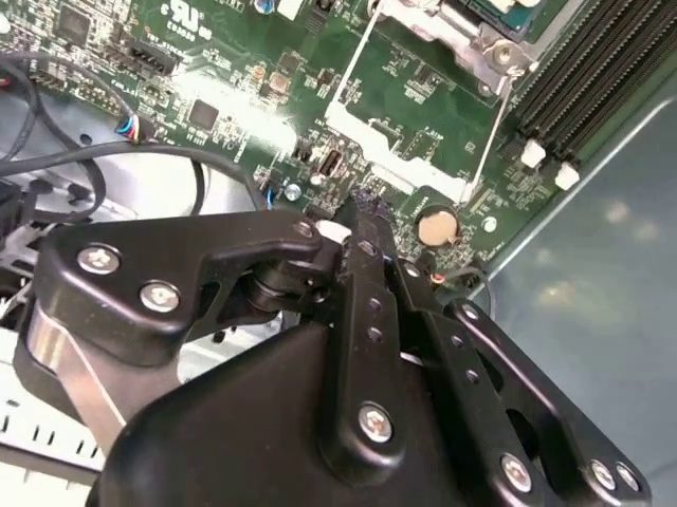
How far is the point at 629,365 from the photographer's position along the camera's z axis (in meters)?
0.27

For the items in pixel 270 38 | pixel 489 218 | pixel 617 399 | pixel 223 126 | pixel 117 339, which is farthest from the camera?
pixel 617 399

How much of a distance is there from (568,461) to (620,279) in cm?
17.8

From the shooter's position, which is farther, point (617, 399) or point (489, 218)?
point (617, 399)

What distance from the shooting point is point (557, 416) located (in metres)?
0.09

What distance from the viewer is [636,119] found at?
180 mm

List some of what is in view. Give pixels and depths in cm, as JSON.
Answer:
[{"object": "cpu cover", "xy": [392, 150], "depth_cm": 19.4}]

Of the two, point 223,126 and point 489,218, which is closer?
point 223,126

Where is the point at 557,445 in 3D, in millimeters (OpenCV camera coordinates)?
(48, 42, 89)

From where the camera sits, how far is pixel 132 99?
183 millimetres

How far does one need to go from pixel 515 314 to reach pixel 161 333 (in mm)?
215

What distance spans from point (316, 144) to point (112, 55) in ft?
0.30

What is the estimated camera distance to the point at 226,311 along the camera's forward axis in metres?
0.10

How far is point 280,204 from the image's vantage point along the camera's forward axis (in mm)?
209

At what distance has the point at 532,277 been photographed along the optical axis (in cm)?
22.2

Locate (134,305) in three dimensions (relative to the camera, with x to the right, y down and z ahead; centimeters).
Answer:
(-3.1, 0.8, 6.5)

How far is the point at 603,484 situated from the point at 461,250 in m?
0.15

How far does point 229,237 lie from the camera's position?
0.09m
